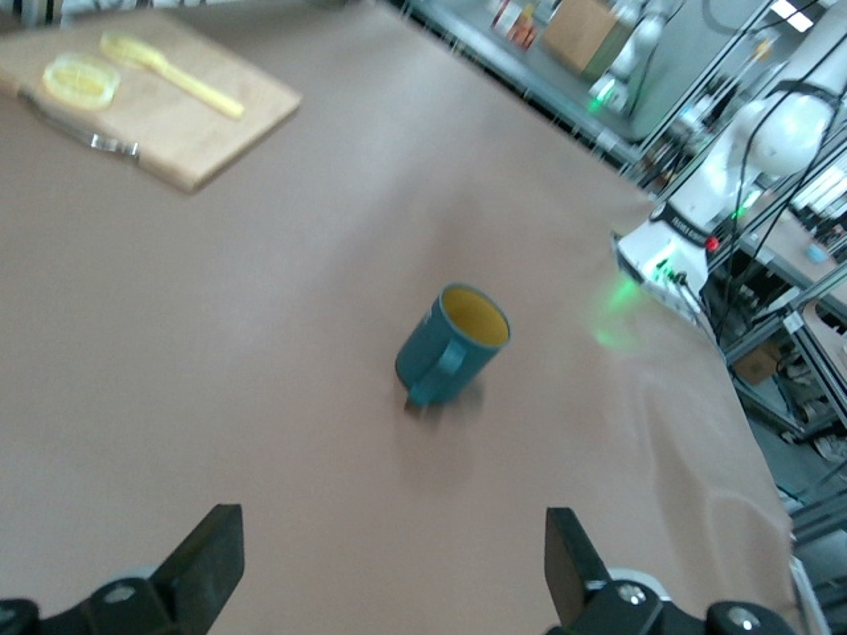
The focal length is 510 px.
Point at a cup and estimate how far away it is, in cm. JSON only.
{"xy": [440, 367], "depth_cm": 44.6}
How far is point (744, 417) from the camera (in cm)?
88.8
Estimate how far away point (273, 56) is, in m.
0.898
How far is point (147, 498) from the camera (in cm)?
32.6
